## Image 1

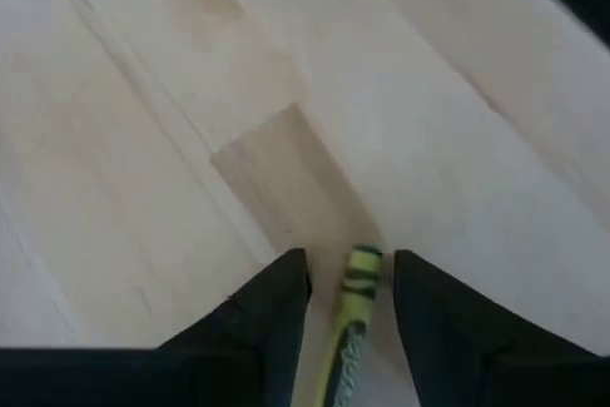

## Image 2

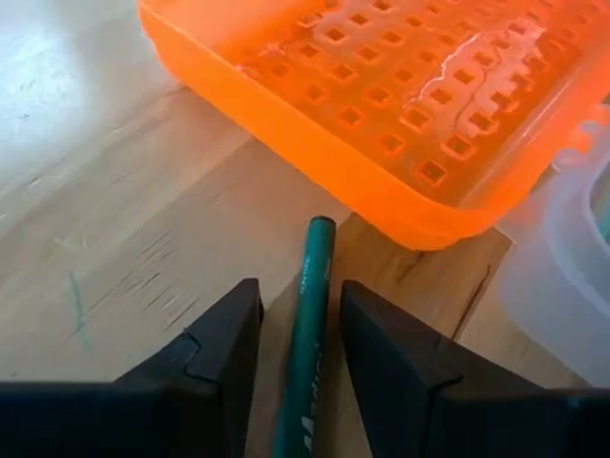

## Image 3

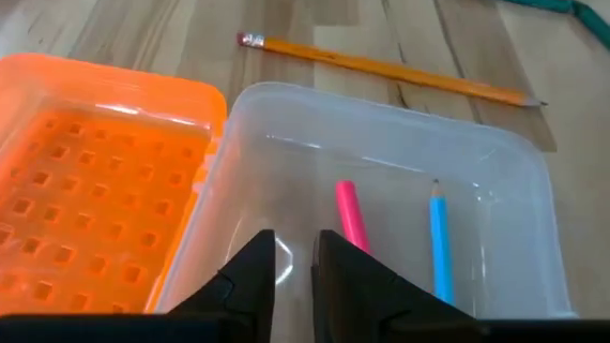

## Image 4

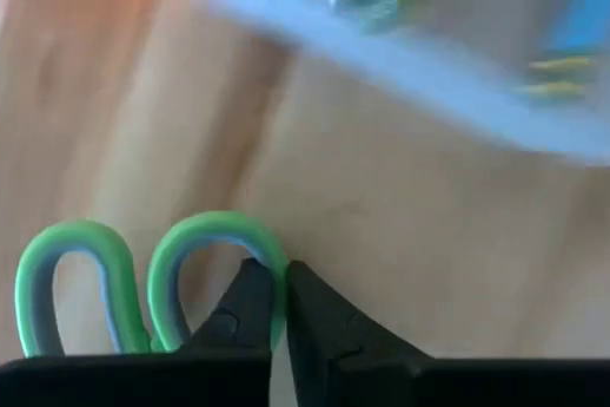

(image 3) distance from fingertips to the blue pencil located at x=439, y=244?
8 centimeters.
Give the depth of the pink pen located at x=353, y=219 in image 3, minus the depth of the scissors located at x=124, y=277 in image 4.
5 centimeters.
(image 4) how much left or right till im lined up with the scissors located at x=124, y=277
Left 4 centimeters.
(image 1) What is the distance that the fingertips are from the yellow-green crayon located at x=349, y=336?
2 centimeters.
